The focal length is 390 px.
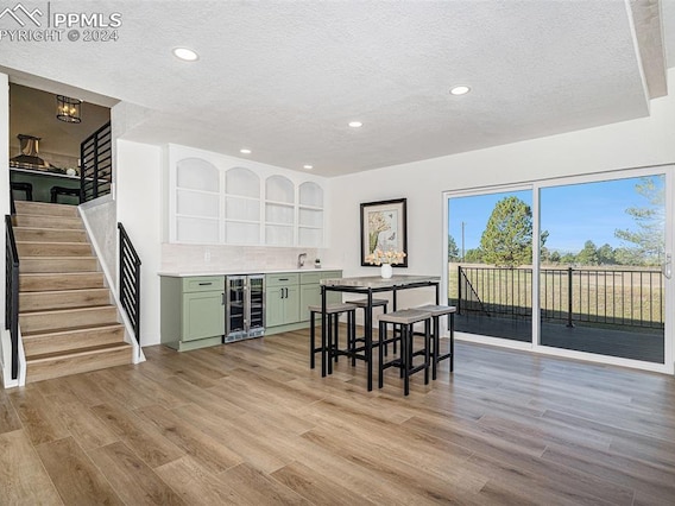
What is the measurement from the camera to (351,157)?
5461 millimetres

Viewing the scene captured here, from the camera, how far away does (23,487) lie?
2.03 meters

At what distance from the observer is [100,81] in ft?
10.2

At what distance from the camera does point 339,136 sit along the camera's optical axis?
4.46m

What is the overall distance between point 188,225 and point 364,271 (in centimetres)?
276

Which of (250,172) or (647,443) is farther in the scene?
(250,172)

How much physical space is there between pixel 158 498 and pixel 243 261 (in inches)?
174

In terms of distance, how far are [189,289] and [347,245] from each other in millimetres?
2815

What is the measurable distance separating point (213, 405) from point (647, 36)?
421 cm

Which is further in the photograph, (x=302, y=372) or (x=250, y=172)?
(x=250, y=172)

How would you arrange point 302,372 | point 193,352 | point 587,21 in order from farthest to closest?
point 193,352
point 302,372
point 587,21

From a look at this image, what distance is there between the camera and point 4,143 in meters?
4.08

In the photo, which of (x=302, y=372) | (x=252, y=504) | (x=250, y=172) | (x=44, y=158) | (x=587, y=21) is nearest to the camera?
(x=252, y=504)

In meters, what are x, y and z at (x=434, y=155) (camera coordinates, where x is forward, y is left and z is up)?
(5.27, -1.34, 1.35)

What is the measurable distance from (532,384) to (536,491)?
1.70 metres

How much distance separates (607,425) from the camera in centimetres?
257

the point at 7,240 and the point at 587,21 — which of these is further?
the point at 7,240

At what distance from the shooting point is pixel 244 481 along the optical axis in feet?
6.68

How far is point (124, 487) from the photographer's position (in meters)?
2.00

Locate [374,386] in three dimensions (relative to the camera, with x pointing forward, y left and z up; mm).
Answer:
(3462, -339, -1200)

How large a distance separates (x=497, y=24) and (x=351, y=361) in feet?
11.1

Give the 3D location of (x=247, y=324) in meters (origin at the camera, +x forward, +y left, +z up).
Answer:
(5.37, 1.23, -0.99)

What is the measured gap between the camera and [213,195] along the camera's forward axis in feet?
18.2
